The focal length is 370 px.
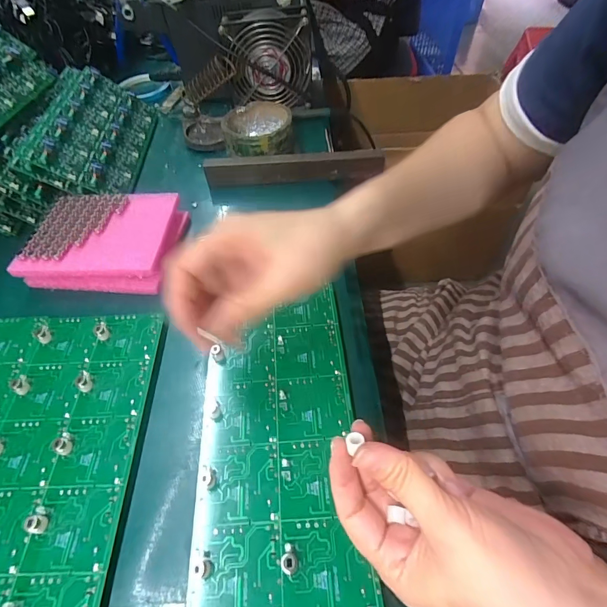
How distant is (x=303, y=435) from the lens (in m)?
0.263

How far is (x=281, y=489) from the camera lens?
243 mm

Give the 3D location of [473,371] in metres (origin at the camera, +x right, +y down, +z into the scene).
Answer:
(0.140, 0.056, 0.315)

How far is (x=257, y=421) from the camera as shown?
270 millimetres

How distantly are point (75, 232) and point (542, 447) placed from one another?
418 millimetres

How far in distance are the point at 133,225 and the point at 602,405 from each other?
393 mm

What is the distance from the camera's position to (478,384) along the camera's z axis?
12.09 inches

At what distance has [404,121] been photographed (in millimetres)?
1125

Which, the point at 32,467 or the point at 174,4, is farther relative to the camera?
the point at 174,4

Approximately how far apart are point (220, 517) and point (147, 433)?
82 mm

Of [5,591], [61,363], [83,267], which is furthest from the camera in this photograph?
[83,267]

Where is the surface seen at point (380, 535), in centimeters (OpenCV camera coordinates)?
(3.9, 11.8, 19.7)

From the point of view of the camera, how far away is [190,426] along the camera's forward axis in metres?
0.278

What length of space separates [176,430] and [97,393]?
0.072m

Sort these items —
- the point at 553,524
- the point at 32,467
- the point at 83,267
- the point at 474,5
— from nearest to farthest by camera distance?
the point at 553,524, the point at 32,467, the point at 83,267, the point at 474,5

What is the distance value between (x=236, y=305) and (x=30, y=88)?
1.401 feet

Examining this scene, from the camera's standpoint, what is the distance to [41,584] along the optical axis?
217mm

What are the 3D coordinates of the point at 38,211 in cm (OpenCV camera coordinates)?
(-30.5, -10.5, 40.1)

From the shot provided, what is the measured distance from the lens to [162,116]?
0.549 m

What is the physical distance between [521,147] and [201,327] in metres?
0.310

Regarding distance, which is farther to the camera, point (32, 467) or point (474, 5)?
point (474, 5)

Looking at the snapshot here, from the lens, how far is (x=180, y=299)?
212 mm

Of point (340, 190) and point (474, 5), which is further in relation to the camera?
point (474, 5)
